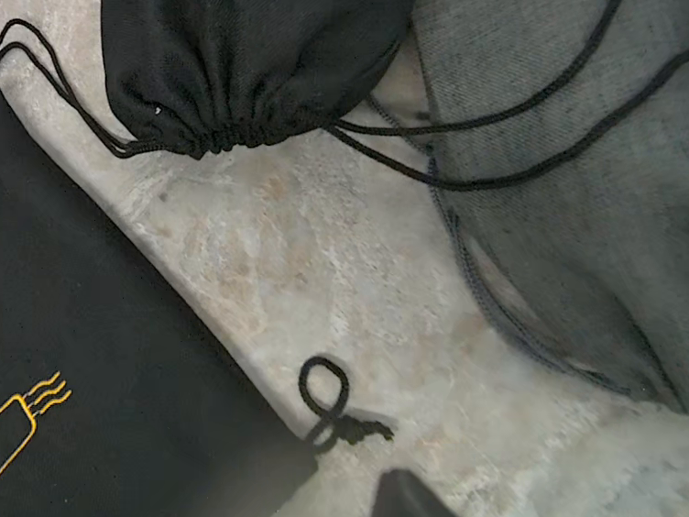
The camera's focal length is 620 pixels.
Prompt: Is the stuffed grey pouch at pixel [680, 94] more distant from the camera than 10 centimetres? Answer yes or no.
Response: yes

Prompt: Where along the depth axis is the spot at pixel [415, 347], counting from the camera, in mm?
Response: 306 millimetres

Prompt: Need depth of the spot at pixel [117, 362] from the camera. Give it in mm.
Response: 293 millimetres

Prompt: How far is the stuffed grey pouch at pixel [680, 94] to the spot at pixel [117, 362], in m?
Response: 0.249 metres

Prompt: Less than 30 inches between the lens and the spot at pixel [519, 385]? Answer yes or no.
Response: yes

